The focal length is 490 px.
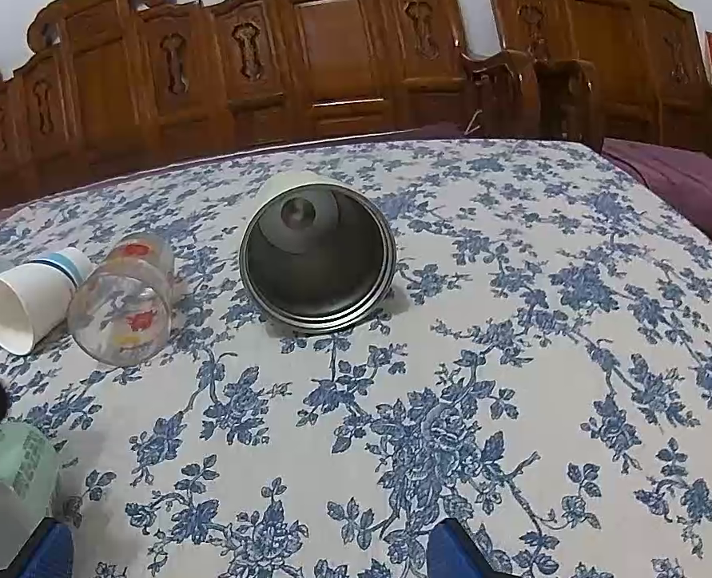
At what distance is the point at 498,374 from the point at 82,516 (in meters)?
0.223

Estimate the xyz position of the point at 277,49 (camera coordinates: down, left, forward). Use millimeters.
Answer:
(-696, 184, 1288)

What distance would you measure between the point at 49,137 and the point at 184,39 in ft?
1.859

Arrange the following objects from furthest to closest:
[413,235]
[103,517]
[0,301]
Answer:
[413,235]
[0,301]
[103,517]

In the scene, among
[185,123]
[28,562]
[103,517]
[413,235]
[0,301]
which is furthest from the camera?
[185,123]

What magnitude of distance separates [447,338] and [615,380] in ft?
0.337

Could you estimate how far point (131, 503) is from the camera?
0.192 meters

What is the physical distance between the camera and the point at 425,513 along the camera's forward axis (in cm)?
18.3

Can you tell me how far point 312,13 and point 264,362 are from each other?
4.223ft

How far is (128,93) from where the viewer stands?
52.35 inches

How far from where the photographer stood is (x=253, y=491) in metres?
0.197

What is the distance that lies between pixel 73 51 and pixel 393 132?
104.2cm

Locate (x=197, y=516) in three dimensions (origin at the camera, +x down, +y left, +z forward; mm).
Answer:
(97, 66, 186)

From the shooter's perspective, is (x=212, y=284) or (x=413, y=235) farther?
(x=413, y=235)

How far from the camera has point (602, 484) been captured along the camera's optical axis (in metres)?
0.187

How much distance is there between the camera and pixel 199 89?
1323 mm

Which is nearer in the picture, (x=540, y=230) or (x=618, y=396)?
(x=618, y=396)

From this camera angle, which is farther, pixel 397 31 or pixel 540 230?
pixel 397 31

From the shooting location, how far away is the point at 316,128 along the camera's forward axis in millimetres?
1339

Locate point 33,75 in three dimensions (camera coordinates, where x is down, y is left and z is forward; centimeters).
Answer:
(-80.4, 101.8, 130.9)

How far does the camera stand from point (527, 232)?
416 millimetres

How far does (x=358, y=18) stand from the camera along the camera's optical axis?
4.107 ft

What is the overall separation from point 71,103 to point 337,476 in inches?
63.22
